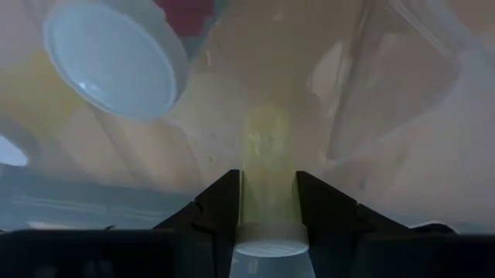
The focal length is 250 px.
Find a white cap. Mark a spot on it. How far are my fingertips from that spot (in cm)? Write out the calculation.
Where the fingertips would meet: pixel (272, 184), depth: about 11.0 cm
White cap: pixel (267, 239), depth: about 8.0 cm
Ahead = object depth - fingertip depth = 8.0 - 11.0 = -3.0 cm
Right of the fingertips: about -0.4 cm
Down from the fingertips: about 1.3 cm
Distance = sqrt(ahead^2 + right^2 + down^2) = sqrt((-3.0)^2 + (-0.4)^2 + 1.3^2) = 3.3 cm
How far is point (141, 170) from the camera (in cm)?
20.0
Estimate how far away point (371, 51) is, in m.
0.104
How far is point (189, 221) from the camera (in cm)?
6.3
